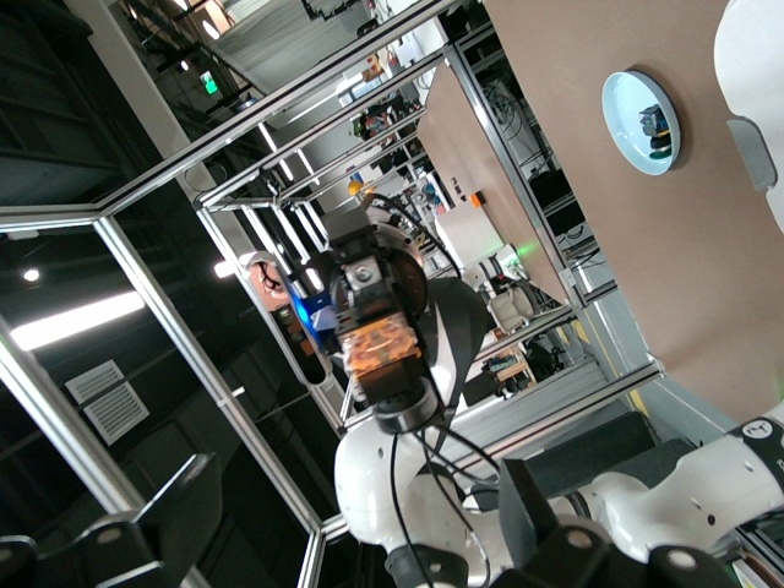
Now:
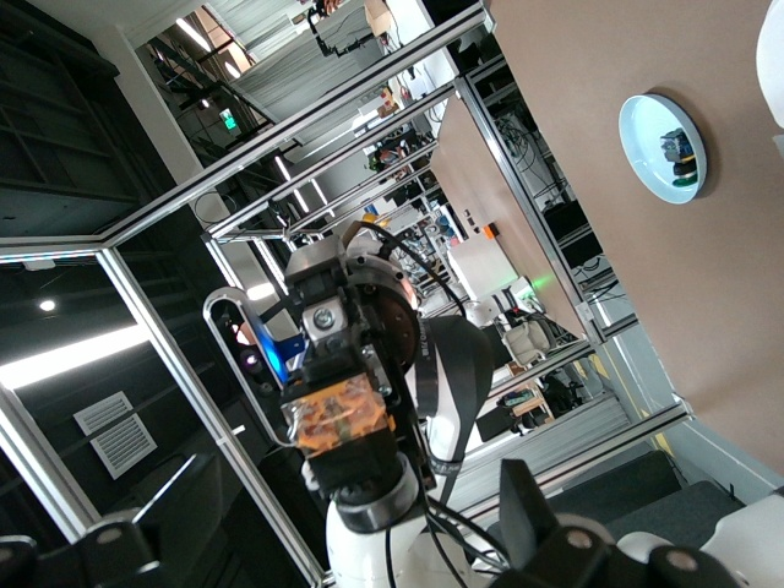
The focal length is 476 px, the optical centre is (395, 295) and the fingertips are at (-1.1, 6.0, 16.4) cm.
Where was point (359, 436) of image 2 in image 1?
[395, 360]
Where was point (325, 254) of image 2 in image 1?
[358, 222]
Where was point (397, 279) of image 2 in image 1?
[406, 244]
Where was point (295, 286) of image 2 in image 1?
[337, 247]
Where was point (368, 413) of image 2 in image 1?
[402, 342]
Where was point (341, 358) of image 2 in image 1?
[381, 301]
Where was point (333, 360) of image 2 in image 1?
[375, 303]
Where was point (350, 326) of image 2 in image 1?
[384, 279]
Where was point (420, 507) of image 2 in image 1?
[439, 417]
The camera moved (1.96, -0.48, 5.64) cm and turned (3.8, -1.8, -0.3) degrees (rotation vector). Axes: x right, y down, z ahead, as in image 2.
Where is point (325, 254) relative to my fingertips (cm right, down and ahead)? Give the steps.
Match in image 1: (358, 222)
Lens distortion: small
Corrected for the turn = (358, 222) rotated by (-3.8, 1.8, 0.3) degrees = (374, 254)
Disparity in x = 374 - 325 = 49 px
Pixels from centre = 374 - 395 = -21 px
Depth = (focal length × move right - pixels from centre × move ahead) / disparity = (476 × 1.96 - (-21) × 5.64) / 49 = (932.96 - (-118.44)) / 49 = 1051.4 / 49 = 21.5 cm
Right of the camera = (x - centre x) × depth / focal length = (325 - 395) × 21.5 / 476 = -3.2 cm
Down from the camera = (y - centre y) × depth / focal length = (254 - 295) × 21.5 / 476 = -1.9 cm
From the fingertips = (right, down, depth) - fingertips = (-3.2, -1.9, 21.5) - (-1.1, 6.0, 16.4) = (-2.1, -7.9, 5.1) cm
Is that point where the fingertips would close? no
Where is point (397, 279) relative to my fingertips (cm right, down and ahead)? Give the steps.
Match in image 1: (406, 244)
Lens distortion: small
Corrected for the turn = (406, 244) rotated by (-3.8, 1.8, 0.3) degrees = (421, 276)
Disparity in x = 421 - 397 = 24 px
Pixels from centre = 421 - 395 = 26 px
Depth = (focal length × move right - pixels from centre × move ahead) / disparity = (476 × 1.96 - 26 × 5.64) / 24 = (932.96 - 146.64) / 24 = 786.32 / 24 = 32.8 cm
Right of the camera = (x - centre x) × depth / focal length = (397 - 395) × 32.8 / 476 = 0.1 cm
Down from the camera = (y - centre y) × depth / focal length = (279 - 295) × 32.8 / 476 = -1.1 cm
From the fingertips = (right, down, depth) - fingertips = (0.1, -1.1, 32.8) - (-1.1, 6.0, 16.4) = (1.2, -7.1, 16.4) cm
Is that point where the fingertips would close? no
